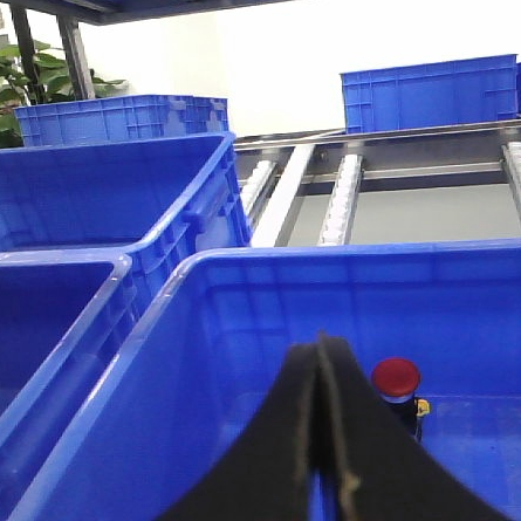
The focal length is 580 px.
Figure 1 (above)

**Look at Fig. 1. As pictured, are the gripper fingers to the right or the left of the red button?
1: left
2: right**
1

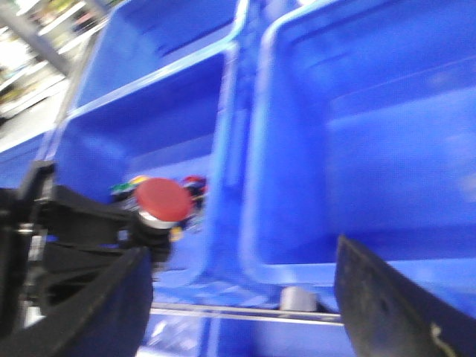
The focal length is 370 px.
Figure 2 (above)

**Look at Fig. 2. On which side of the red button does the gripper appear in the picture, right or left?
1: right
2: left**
1

